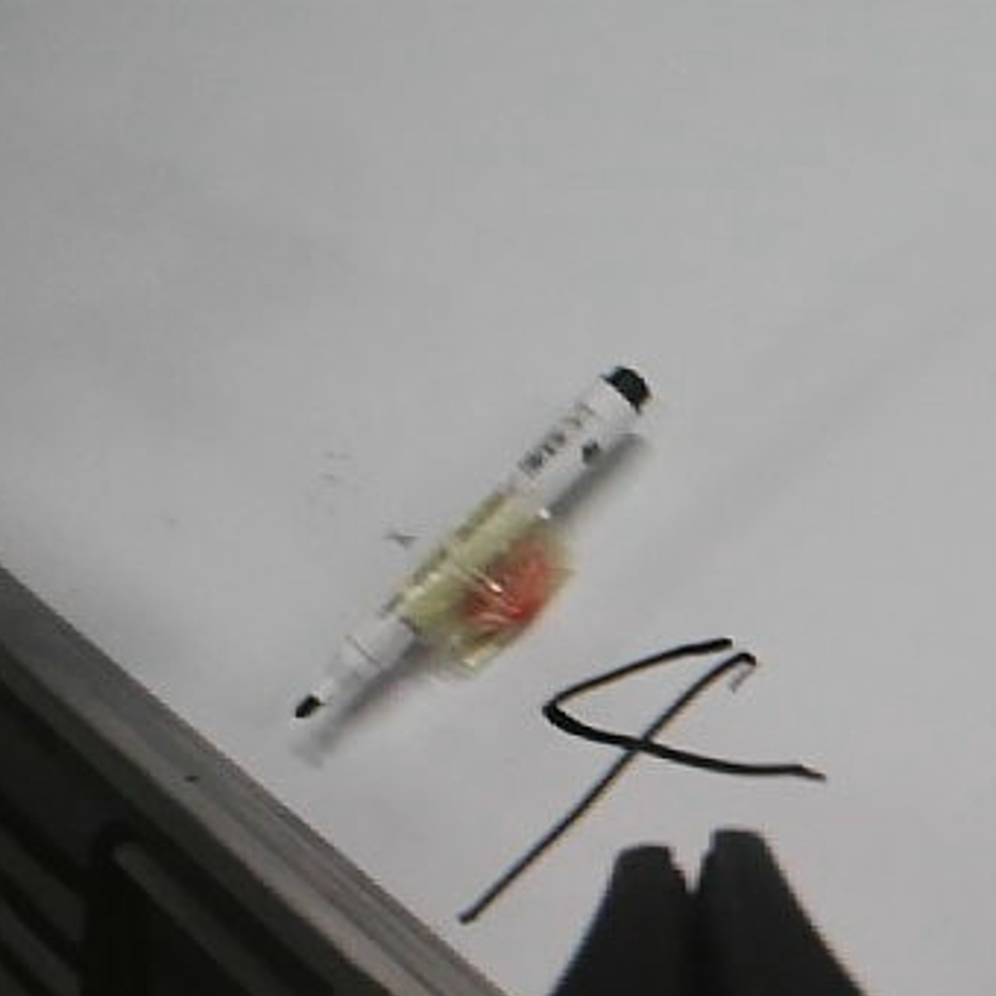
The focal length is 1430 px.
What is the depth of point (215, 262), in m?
0.514
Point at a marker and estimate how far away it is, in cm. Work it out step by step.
Location: (481, 587)
Endpoints: (453, 531), (537, 613)
Apparent size = √((537 − 453)² + (613 − 531)²) = 117 px
Real size ≈ 3.3 cm
Distance from the camera = focal length × real size ÷ apparent size = 1430 × 3.3 ÷ 117 = 40.3 cm
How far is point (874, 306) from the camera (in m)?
0.410
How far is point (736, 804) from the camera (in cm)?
35.7
